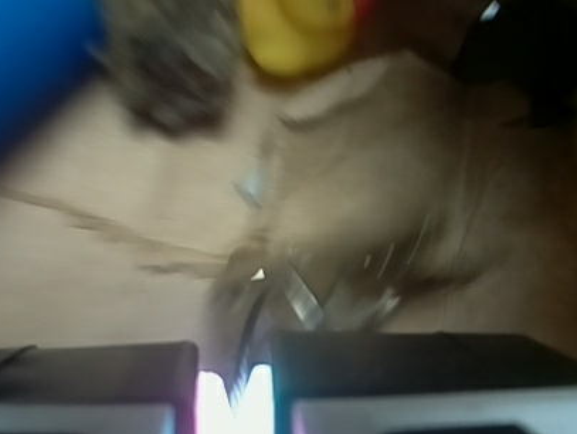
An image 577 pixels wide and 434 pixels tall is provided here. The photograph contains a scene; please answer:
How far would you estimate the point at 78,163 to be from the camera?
9.8cm

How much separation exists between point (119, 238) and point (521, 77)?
9.9cm

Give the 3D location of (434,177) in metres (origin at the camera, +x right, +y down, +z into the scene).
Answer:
(0.036, -0.010, 0.122)

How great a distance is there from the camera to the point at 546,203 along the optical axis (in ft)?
0.38

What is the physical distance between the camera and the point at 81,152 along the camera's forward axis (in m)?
0.10

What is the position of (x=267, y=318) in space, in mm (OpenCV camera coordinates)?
(-5, 23, 106)

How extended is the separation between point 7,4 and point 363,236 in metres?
0.09

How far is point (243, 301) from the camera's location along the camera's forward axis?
106 millimetres

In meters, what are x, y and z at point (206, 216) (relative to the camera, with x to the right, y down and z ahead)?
(-0.019, 0.000, 0.107)

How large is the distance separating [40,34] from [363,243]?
83mm

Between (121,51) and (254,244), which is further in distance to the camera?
(254,244)

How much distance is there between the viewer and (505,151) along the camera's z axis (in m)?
0.12

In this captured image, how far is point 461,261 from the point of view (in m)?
0.12

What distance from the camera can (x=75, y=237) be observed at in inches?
3.77

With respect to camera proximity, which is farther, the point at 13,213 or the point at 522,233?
the point at 522,233

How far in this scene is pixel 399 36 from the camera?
12.0 centimetres

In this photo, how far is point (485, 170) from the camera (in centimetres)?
12.2

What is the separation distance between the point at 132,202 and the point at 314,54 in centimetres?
5.4

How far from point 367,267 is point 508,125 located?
49mm

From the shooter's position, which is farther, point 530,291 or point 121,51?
point 530,291

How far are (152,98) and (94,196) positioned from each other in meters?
0.03
